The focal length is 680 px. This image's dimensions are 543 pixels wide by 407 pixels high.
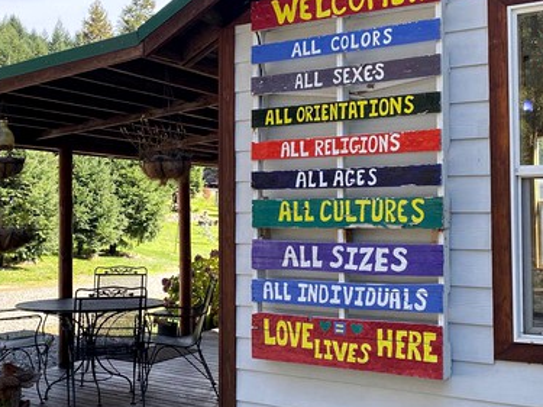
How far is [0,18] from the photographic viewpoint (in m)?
70.4

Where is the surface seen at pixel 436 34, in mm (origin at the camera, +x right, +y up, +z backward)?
(723, 748, -3060)

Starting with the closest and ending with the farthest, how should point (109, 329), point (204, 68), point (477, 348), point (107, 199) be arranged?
point (477, 348)
point (204, 68)
point (109, 329)
point (107, 199)

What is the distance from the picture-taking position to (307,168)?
11.1 ft

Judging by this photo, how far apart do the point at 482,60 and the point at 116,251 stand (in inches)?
662

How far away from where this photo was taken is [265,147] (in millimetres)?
3449

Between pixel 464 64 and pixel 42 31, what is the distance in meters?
76.7

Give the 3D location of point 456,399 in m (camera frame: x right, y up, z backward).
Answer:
(0.80, -0.85, -3.06)

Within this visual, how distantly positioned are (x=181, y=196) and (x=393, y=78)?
4772mm

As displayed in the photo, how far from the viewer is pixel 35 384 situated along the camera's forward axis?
18.7 ft

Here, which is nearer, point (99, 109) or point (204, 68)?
point (204, 68)

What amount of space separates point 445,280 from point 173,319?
572cm

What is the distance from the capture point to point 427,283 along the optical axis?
311 centimetres

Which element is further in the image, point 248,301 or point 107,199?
point 107,199

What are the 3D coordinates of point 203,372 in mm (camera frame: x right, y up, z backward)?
(-616, -1519, -6120)

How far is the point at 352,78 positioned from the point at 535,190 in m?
0.94

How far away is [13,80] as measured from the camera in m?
4.38

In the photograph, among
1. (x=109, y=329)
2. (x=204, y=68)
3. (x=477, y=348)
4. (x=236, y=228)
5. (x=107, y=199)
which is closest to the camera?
(x=477, y=348)

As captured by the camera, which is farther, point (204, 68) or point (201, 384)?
point (201, 384)

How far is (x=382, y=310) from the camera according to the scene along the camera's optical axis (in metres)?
3.11

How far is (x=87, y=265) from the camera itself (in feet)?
56.0

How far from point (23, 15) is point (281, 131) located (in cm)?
7867

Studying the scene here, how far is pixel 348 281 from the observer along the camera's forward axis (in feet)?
10.6
